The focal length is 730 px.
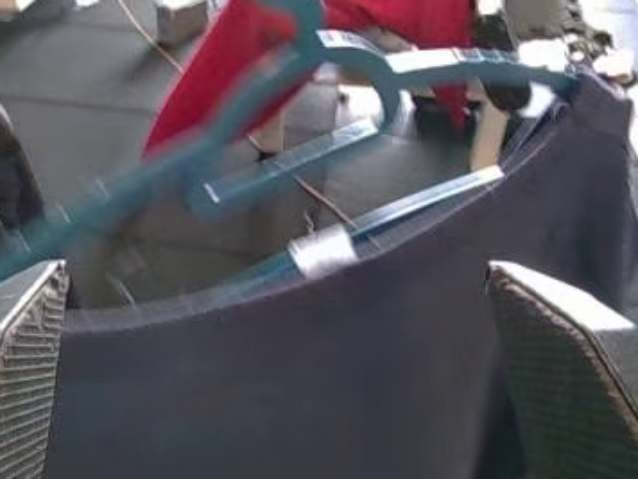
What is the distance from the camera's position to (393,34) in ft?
3.61

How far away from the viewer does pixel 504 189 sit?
0.25 metres

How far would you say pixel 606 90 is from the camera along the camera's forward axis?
0.28 m

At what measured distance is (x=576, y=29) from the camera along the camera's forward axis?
113.7 centimetres

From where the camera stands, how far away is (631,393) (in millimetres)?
83

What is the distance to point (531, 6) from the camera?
3.436ft

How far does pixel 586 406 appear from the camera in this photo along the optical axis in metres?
0.09

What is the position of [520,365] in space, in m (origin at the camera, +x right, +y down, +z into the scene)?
(0.028, 0.018, 0.108)

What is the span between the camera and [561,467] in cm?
9.5

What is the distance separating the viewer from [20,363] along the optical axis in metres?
0.09
